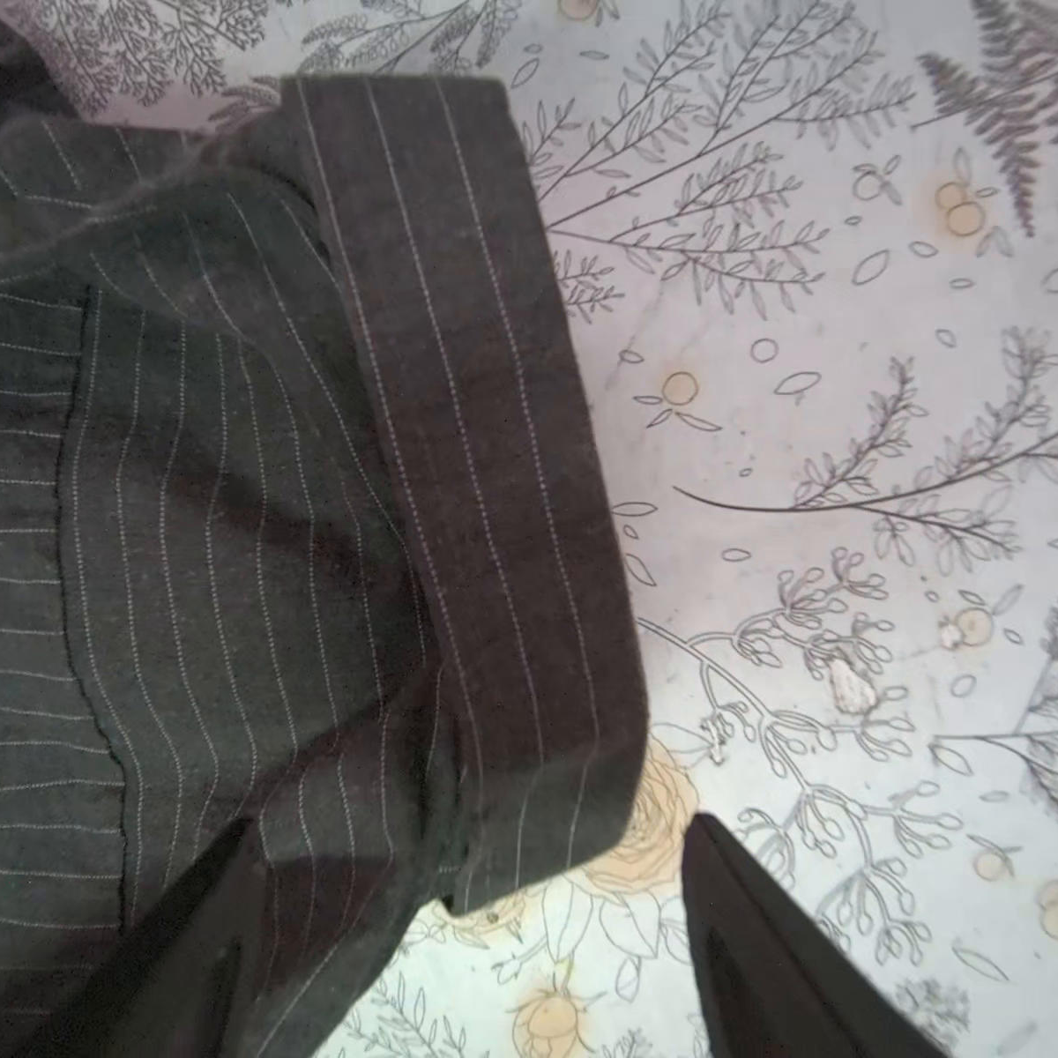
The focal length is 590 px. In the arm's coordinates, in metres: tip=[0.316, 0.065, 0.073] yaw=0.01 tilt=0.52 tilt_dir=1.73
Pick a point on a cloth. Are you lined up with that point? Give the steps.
Cloth: pixel (127, 545)
Going straight down, the gripper lands at: (487, 737)
Error right in the picture ≈ -0.092 m
Error up in the picture ≈ 0.047 m
Picture right, in the arm's axes = (cos(yaw), sin(yaw)) = (cos(0.01), sin(0.01)) = (1.000, 0.010)
Picture up, in the arm's axes = (-sin(yaw), cos(yaw)) = (-0.010, 1.000)
Move = error right · picture right + error up · picture up = -0.092 · (1.000, 0.010) + 0.047 · (-0.010, 1.000) = (-0.092, 0.046) m
Goal = tip + move = (0.316, 0.065) + (-0.092, 0.046) = (0.224, 0.111) m
Distance to move = √((-0.092)² + 0.046²) = 0.103 m
Lined up (within 0.02 m)? 0.103 ≥ 0.02, so no
